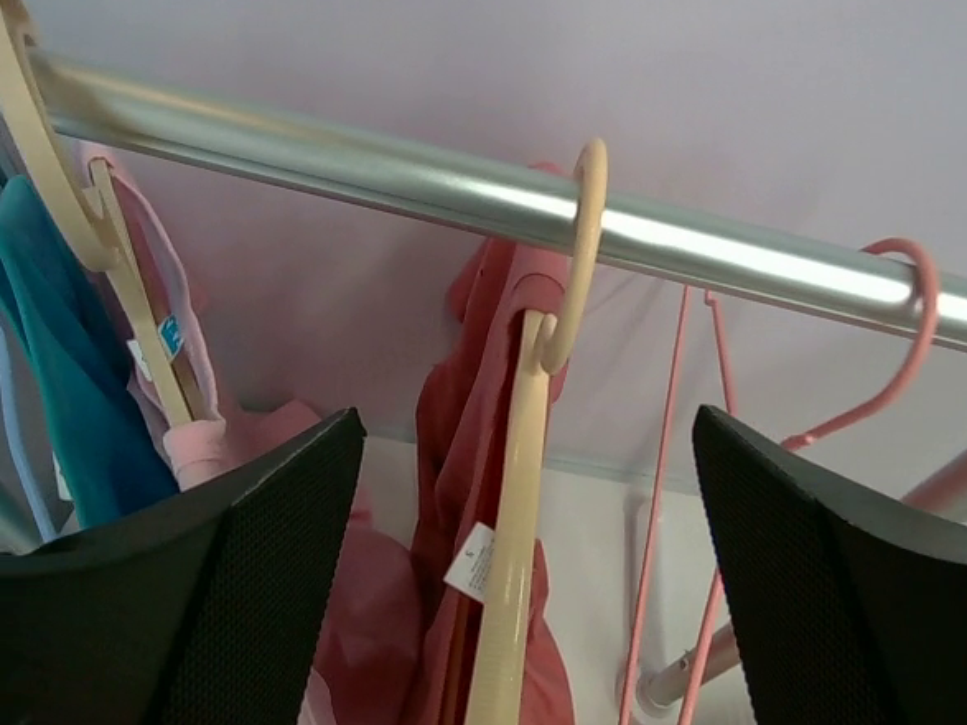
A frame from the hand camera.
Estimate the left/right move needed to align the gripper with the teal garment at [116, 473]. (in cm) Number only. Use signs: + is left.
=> +17.4
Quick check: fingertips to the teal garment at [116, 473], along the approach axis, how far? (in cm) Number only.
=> 4.8
